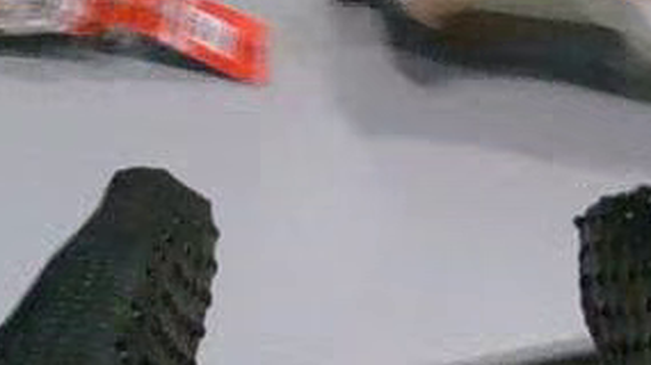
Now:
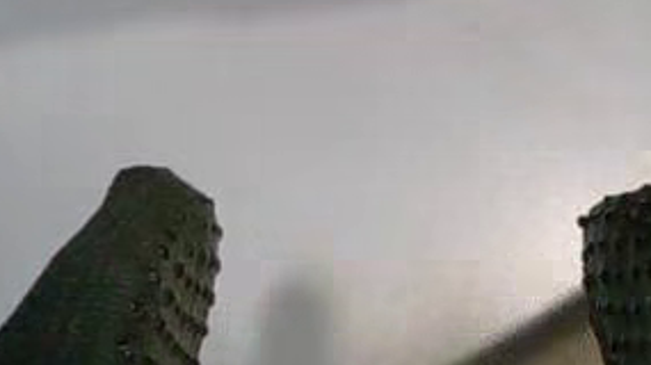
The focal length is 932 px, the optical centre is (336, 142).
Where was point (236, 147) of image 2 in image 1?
[534, 216]
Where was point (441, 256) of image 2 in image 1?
hidden
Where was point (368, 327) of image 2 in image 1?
hidden
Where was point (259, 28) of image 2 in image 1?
[538, 164]
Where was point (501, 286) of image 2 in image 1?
out of view
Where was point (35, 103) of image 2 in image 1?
[422, 168]
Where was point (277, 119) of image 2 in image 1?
[554, 210]
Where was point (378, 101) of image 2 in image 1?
hidden
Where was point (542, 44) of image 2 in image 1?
out of view
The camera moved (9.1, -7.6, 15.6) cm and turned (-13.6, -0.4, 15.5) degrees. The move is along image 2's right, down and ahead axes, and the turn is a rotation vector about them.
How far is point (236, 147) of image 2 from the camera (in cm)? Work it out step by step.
In image 1: (534, 216)
Lens distortion: small
Without the rotation = (534, 216) rotated by (13.6, 0.4, -15.5) degrees = (527, -62)
Shift in x = 527 − 236 = 291 px
Pixels from centre = 527 − 336 = 191 px
Depth = (focal length × move right − pixels from centre × move ahead) ÷ shift = (932 × 9.1 − 191 × 15.6) ÷ 291 = (8481.2 − 2979.6) ÷ 291 = 5501.6 ÷ 291 = 18.9 cm
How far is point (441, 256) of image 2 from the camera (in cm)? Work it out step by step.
In image 1: hidden, so can't triangulate
Estimated depth ≈ 16.9 cm
